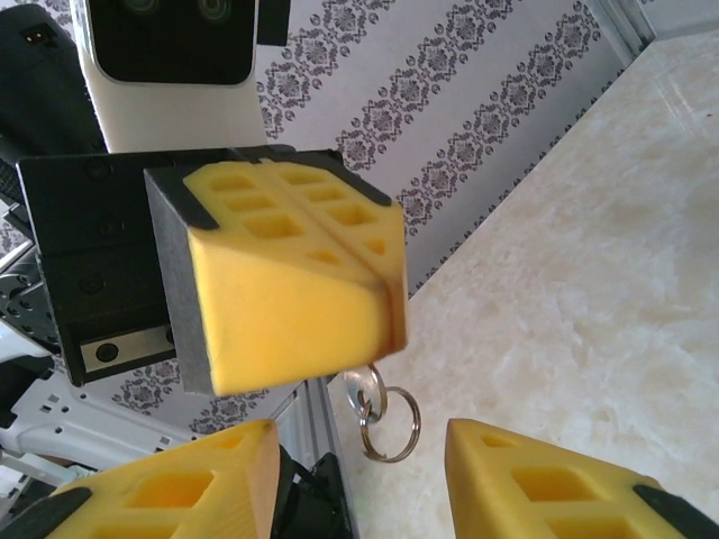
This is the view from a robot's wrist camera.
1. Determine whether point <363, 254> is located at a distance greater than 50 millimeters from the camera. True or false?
True
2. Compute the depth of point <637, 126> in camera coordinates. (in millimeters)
Estimated at 537 millimeters.
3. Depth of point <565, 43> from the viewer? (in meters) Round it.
The depth is 0.68 meters.
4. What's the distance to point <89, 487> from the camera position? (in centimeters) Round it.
Depth: 6 centimeters.
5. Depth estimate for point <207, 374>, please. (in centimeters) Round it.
Looks like 9 centimeters.
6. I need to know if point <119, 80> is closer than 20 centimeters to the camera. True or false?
True
